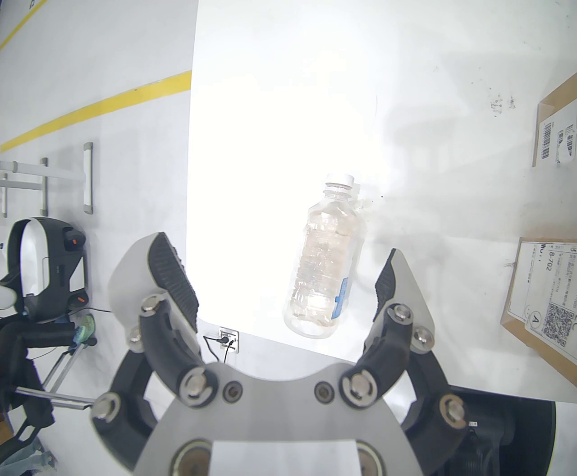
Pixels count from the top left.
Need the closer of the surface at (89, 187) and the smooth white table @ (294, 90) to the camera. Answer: The smooth white table @ (294, 90)
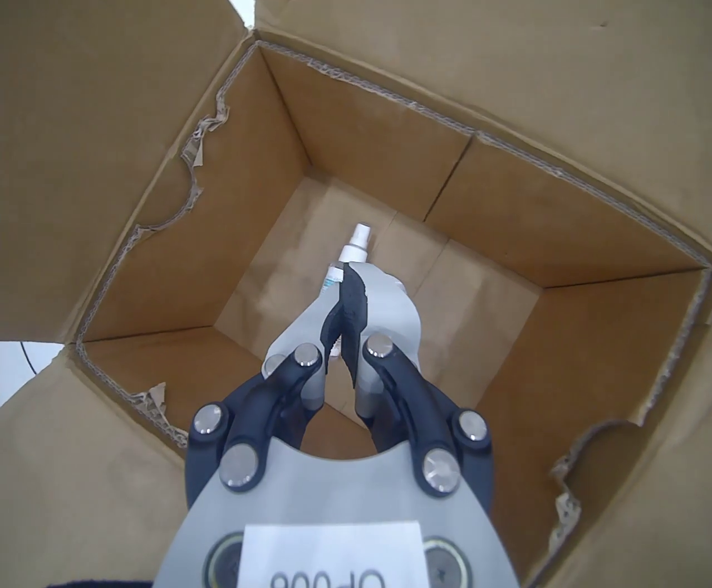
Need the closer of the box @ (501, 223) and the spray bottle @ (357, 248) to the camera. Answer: The box
